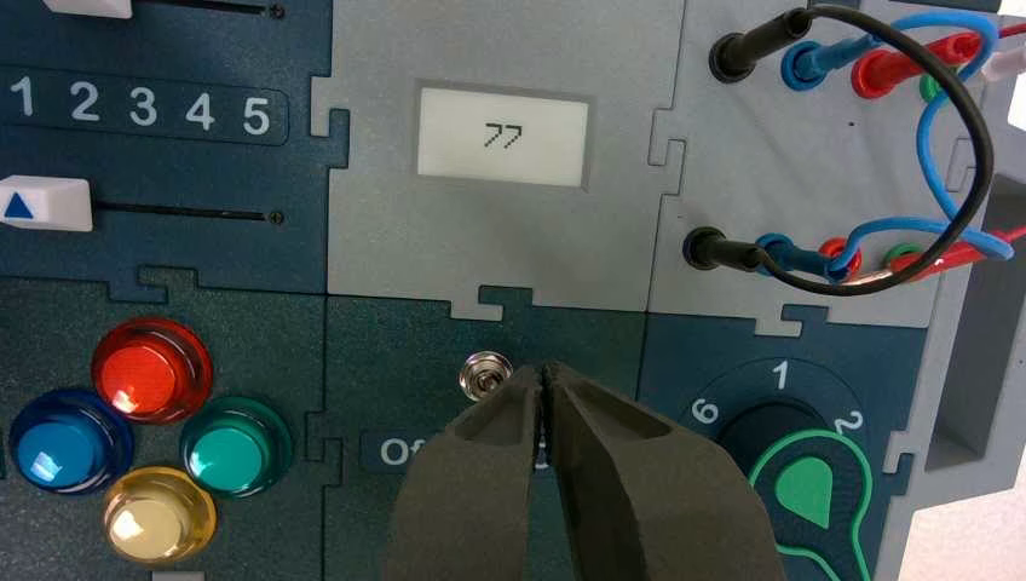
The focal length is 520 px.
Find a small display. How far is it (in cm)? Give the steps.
Position in the image: (502, 136)
Endpoints: (420, 130), (584, 144)
Size in the image = √((584 - 420)² + (144 - 130)²) = 165 px
Actual size ≈ 4.8 cm
Depth = focal length · actual size / size in the image = 520 · 4.8 / 165 = 15.1 cm
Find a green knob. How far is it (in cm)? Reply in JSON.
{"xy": [812, 485], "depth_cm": 15.5}
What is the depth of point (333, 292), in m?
0.154
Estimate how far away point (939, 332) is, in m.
0.173
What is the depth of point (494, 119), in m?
0.150
